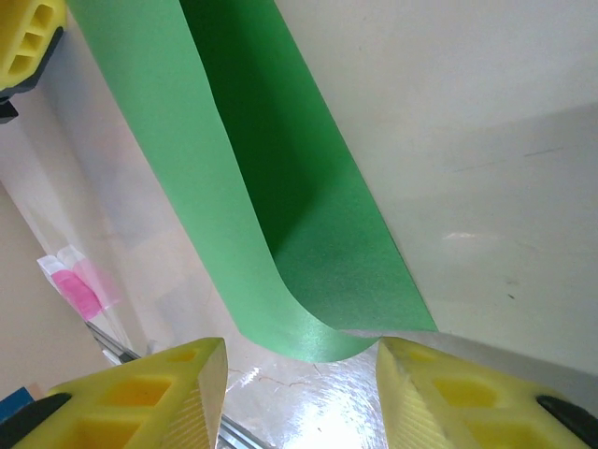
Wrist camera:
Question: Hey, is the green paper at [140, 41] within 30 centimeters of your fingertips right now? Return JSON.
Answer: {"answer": true}

